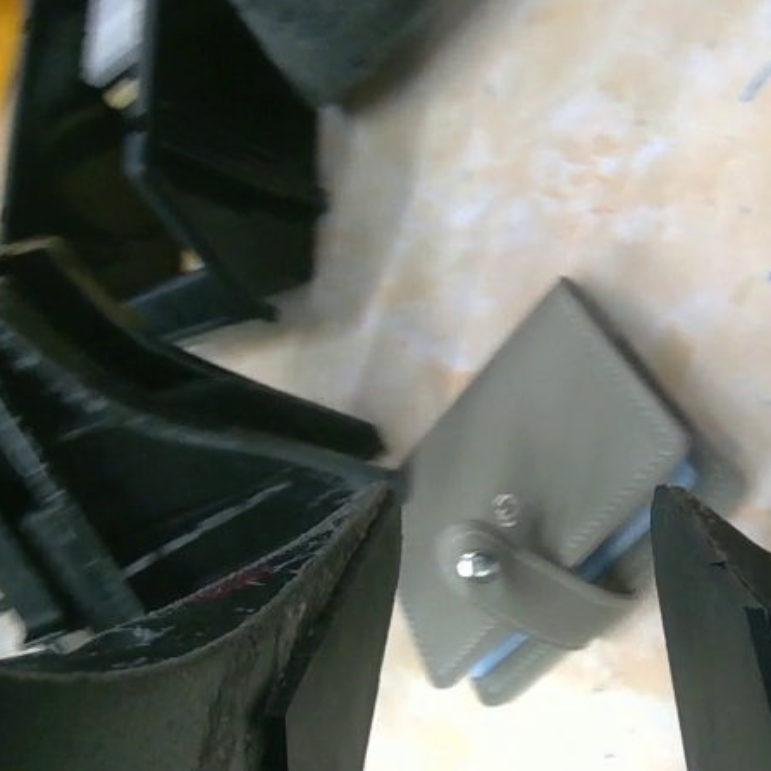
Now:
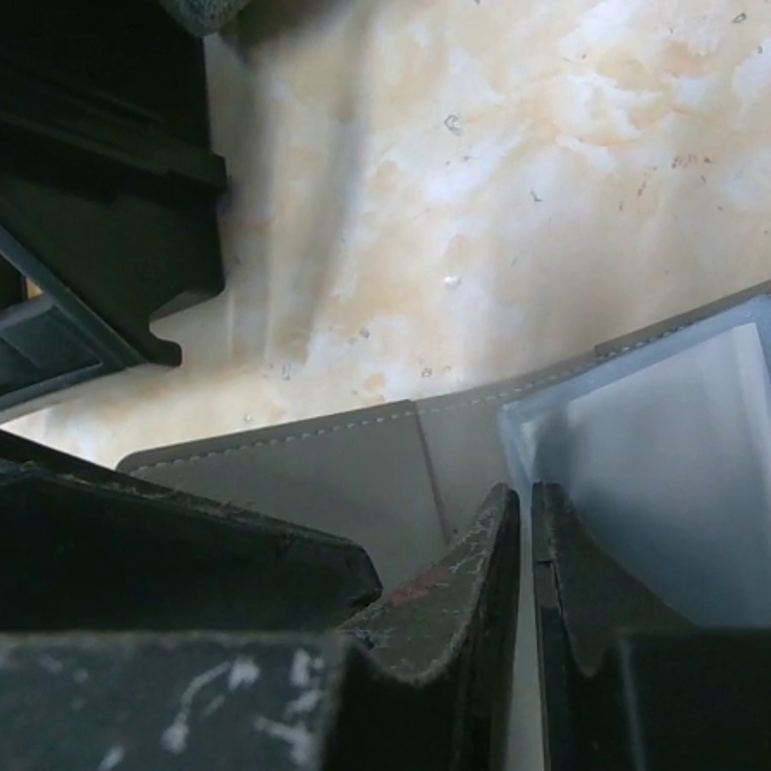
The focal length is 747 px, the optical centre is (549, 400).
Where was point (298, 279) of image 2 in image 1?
[362, 273]
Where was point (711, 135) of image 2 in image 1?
[616, 194]
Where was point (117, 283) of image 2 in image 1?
[246, 265]
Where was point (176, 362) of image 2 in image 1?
[275, 320]
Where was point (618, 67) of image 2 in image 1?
[568, 147]
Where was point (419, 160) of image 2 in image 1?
[445, 199]
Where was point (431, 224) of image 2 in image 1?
[447, 241]
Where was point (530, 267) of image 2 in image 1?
[503, 273]
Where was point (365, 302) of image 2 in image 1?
[402, 290]
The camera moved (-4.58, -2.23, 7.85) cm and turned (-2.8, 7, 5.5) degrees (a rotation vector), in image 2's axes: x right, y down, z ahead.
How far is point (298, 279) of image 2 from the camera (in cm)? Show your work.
In image 1: (362, 273)
Lens distortion: small
With the camera's turn undone = (362, 273) rotated by (2.8, -7, -5.5) degrees = (245, 253)
Parallax in x = 245 - 298 = -53 px
Pixels from centre = 245 - 549 = -304 px
Depth = (focal length * move right - pixels from centre * move ahead) / parallax = (747 * (-4.58) - (-304) * 7.85) / (-53) = (-3421.26 - (-2386.4)) / (-53) = -1034.86 / (-53) = 19.5 cm
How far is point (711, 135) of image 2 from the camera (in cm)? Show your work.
In image 1: (616, 194)
Lens distortion: small
With the camera's turn undone = (616, 194) rotated by (2.8, -7, -5.5) degrees = (503, 153)
Parallax in x = 503 - 711 = -208 px
Pixels from centre = 503 - 549 = -46 px
Depth = (focal length * move right - pixels from centre * move ahead) / parallax = (747 * (-4.58) - (-46) * 7.85) / (-208) = (-3421.26 - (-361.1)) / (-208) = -3060.16 / (-208) = 14.7 cm
